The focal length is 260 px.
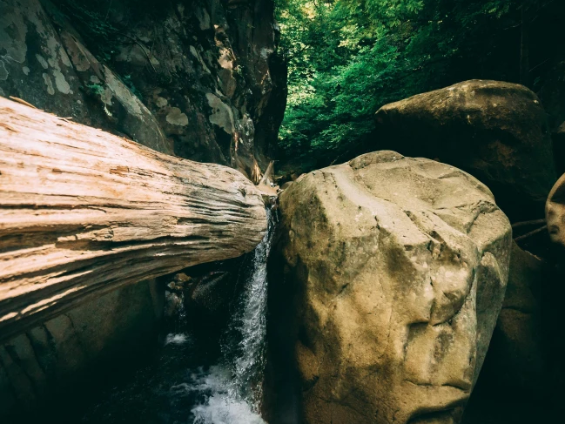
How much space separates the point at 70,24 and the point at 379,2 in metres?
6.13

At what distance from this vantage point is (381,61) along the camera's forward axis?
6908mm

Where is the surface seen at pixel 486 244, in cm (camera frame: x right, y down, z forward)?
(199, 31, 261)

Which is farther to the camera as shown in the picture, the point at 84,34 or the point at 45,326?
the point at 84,34

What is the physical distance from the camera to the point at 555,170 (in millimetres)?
3888

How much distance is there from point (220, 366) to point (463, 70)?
23.6 feet

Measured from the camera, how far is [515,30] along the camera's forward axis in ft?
16.5

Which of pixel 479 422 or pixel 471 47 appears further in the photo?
pixel 471 47

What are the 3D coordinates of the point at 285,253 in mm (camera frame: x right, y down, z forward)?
(26, 478, 3020)

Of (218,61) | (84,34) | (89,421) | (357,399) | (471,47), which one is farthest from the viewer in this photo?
(218,61)

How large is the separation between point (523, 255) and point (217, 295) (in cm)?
428

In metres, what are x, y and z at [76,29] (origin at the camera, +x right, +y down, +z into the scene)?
(-2.94, -2.61, 3.66)

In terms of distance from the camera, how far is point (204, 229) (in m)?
2.17

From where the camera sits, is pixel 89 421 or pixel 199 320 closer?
pixel 89 421

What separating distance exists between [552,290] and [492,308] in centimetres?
146

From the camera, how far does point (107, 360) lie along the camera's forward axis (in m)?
2.84

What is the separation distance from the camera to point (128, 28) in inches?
177

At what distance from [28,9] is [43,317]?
10.8 ft

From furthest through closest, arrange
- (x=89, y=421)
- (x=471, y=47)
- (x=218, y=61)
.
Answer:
(x=218, y=61) > (x=471, y=47) > (x=89, y=421)

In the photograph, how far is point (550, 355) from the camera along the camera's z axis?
3118mm

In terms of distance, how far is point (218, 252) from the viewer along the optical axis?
7.87ft

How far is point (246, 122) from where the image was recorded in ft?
25.1

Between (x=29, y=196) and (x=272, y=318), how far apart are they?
2634 millimetres
